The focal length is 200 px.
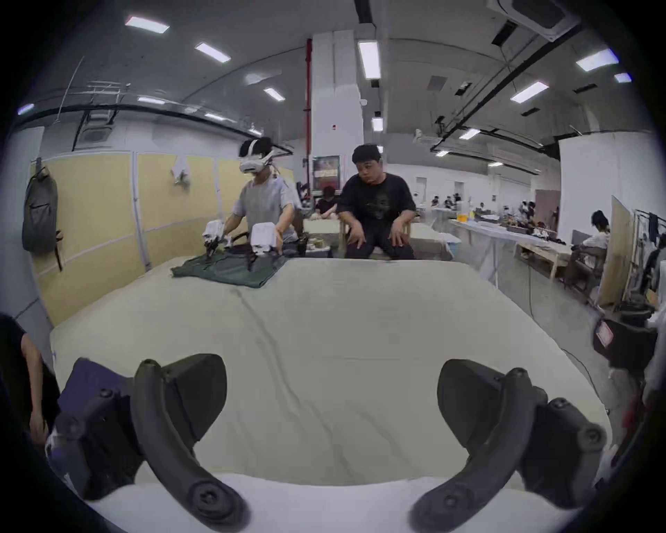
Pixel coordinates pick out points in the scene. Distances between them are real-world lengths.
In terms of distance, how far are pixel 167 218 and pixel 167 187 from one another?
0.267m

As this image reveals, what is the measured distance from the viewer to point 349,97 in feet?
10.220

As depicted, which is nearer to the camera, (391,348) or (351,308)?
(391,348)

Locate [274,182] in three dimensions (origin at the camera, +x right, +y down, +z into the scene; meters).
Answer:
(-0.403, -0.578, 1.238)

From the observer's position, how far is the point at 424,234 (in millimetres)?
1884

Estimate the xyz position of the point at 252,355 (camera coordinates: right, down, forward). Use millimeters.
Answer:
(-192, 212, 416)

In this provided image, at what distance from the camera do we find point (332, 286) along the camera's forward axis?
0.773 metres

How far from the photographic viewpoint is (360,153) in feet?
3.698

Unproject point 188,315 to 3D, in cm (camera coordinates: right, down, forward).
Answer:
(-49.6, 16.9, 54.9)

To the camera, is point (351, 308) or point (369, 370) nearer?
point (369, 370)

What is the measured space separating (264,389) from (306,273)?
0.610m

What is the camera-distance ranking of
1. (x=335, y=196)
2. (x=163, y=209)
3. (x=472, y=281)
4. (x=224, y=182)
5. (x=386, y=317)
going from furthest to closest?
(x=335, y=196), (x=224, y=182), (x=163, y=209), (x=472, y=281), (x=386, y=317)

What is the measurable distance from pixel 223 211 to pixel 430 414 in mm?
2334

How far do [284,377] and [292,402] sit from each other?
6.5cm

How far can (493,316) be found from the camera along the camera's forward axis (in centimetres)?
50.1

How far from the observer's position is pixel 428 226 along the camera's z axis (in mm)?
2386

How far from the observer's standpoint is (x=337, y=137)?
347.2 centimetres

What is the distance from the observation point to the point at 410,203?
4.361ft

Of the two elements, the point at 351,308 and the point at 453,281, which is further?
the point at 453,281

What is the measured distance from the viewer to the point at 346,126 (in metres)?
3.380

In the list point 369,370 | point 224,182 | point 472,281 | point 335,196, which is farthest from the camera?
point 335,196

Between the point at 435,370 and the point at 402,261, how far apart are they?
2.398 feet

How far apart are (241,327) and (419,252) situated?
1.637 meters
